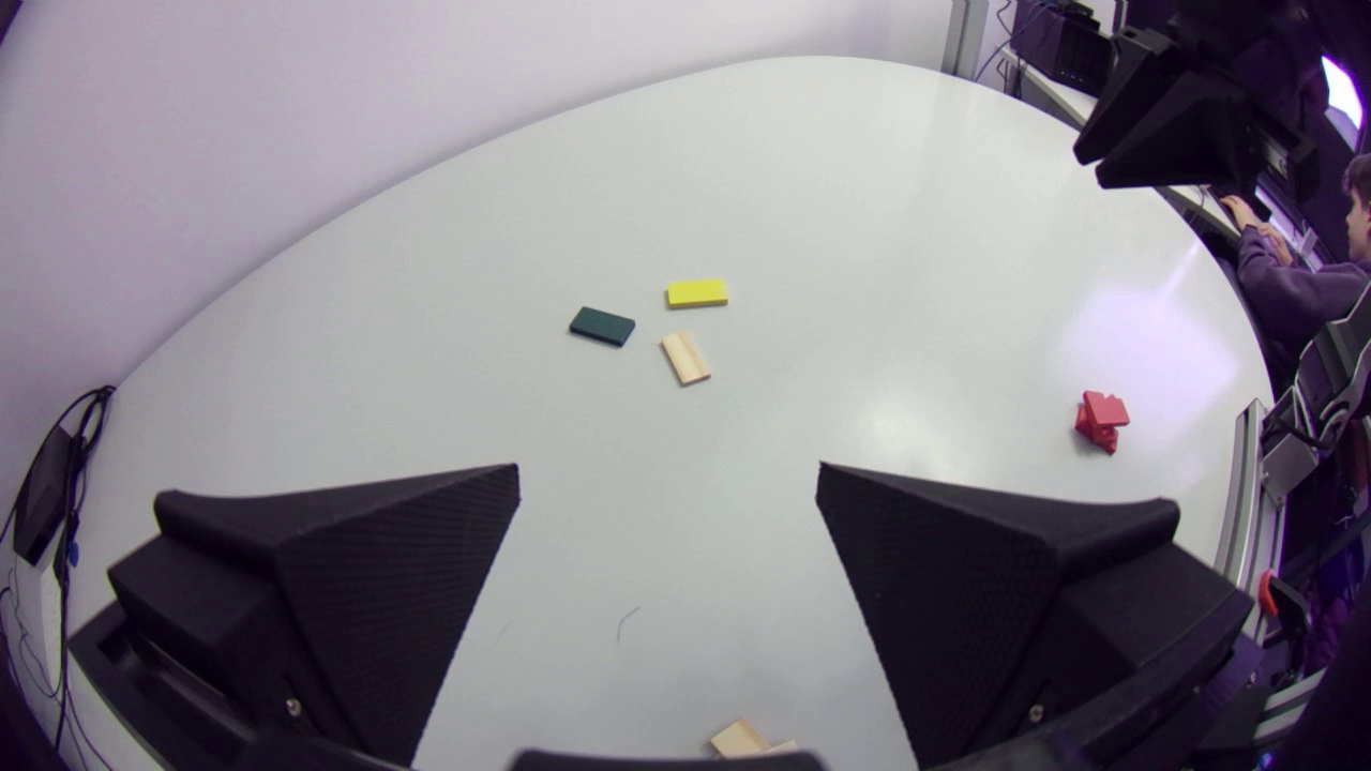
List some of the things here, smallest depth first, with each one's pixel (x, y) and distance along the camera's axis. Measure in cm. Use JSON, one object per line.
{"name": "light wooden block", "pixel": [739, 739], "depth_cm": 16.5}
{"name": "light wooden block", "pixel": [681, 350], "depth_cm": 31.7}
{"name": "dark green block", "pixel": [611, 329], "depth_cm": 33.1}
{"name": "yellow block", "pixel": [682, 295], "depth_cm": 34.7}

